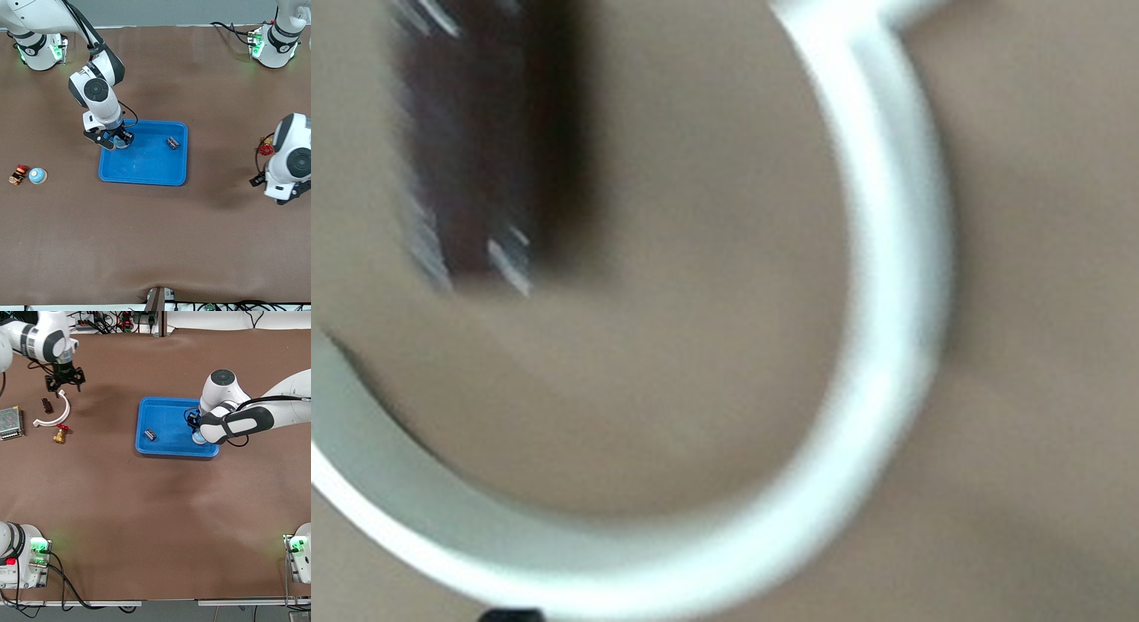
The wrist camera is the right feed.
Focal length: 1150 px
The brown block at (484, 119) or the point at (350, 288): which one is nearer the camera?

brown block at (484, 119)

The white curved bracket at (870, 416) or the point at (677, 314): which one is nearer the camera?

white curved bracket at (870, 416)

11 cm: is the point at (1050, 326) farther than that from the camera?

yes

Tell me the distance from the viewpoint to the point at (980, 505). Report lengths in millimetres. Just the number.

237

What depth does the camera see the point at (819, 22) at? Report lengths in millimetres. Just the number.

195

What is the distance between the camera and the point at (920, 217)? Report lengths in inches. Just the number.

8.1

